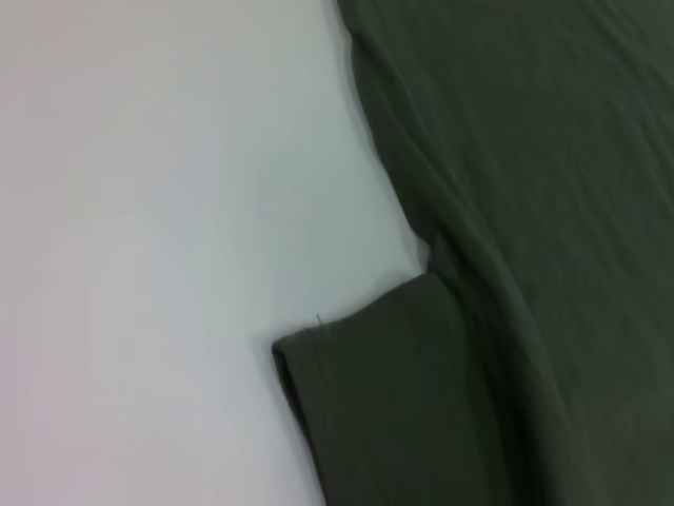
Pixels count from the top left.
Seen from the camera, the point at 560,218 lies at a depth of 32.4 centimetres.
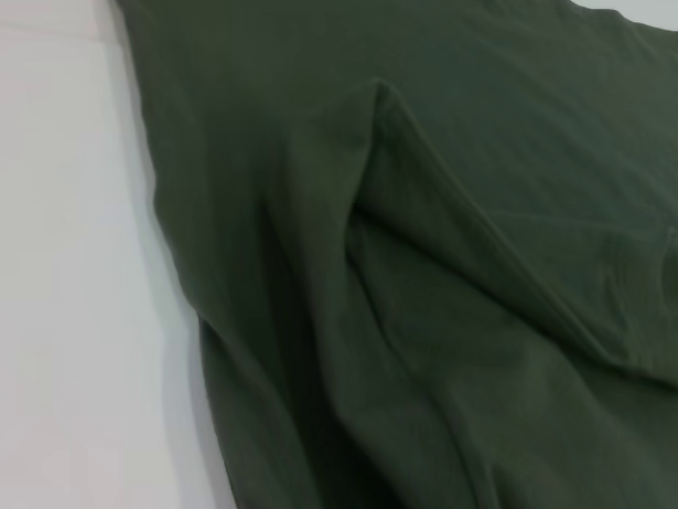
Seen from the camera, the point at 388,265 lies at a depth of 27.2 centimetres.
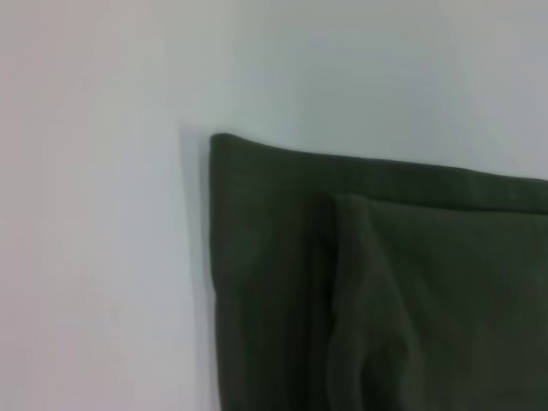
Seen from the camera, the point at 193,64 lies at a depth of 22.6 centimetres.
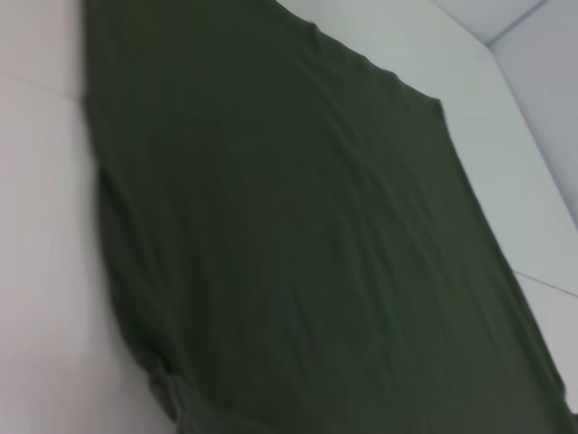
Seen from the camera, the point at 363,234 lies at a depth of 46.8 centimetres.
